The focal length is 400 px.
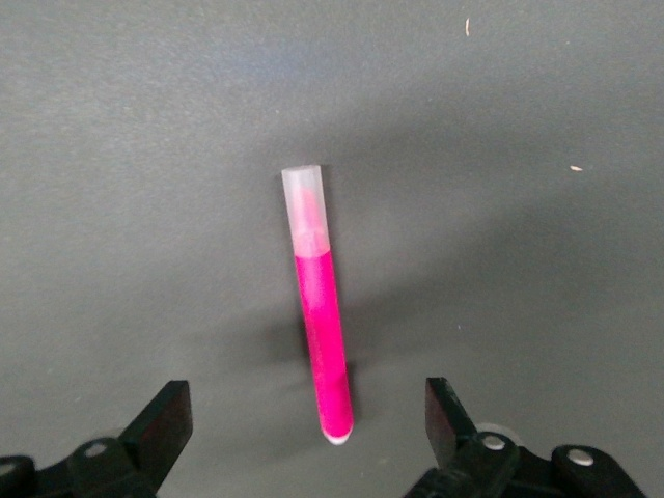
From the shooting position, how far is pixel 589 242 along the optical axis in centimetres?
18.5

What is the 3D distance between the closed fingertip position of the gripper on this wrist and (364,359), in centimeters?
4.3

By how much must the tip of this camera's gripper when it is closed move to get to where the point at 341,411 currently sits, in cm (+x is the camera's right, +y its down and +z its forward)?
(1.3, 1.3, 2.7)

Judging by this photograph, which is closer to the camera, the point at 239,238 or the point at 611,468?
the point at 611,468

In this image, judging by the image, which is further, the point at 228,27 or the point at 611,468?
the point at 228,27

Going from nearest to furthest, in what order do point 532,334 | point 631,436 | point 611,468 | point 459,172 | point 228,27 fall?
1. point 611,468
2. point 228,27
3. point 459,172
4. point 532,334
5. point 631,436

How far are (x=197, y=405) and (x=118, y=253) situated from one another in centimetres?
8.5

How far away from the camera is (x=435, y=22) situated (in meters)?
0.154

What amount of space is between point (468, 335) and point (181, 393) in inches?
5.22

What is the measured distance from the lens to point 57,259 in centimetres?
17.6

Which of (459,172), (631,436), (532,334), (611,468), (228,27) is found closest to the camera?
(611,468)

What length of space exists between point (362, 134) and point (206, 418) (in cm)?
15.9

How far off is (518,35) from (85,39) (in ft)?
0.546

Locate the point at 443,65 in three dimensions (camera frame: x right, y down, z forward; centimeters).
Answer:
(4.3, -7.5, 15.9)

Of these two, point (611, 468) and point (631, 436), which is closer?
point (611, 468)

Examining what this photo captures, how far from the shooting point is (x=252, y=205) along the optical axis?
0.567 ft

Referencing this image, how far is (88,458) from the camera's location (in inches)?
3.97

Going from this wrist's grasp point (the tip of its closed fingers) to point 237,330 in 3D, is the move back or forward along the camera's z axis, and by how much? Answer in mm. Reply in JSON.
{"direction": "forward", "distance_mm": 26}

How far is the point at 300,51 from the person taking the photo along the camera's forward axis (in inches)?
6.11

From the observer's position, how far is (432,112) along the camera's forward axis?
0.539 feet

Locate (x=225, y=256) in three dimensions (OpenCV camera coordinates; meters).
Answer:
(-0.049, 0.001, 0.179)

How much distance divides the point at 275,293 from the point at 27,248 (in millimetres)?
109

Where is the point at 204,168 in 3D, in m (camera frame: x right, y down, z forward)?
(-0.054, -0.035, 0.167)

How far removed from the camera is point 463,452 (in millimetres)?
103

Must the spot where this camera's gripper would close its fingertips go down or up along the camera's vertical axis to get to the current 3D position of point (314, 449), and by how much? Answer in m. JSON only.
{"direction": "down", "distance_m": 0.043}

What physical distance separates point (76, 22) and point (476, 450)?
19.6cm

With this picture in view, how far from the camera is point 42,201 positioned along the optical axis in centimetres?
16.8
